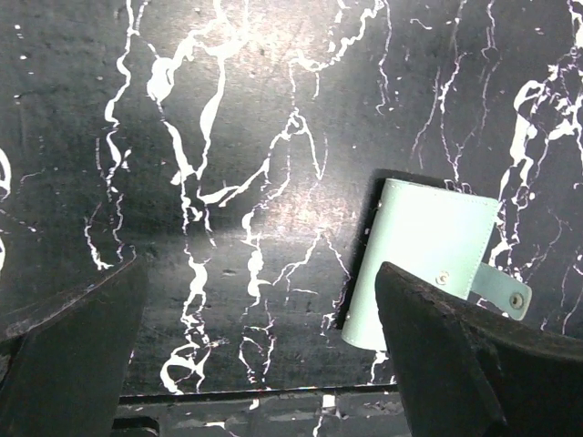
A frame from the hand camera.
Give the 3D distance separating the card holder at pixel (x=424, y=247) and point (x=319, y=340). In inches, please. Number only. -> 3.5
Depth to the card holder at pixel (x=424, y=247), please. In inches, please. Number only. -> 9.3
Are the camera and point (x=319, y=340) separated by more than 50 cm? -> No
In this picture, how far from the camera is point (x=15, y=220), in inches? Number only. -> 7.3
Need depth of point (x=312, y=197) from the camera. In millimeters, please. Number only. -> 228
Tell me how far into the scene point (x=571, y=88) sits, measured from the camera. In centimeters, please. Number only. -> 25.7
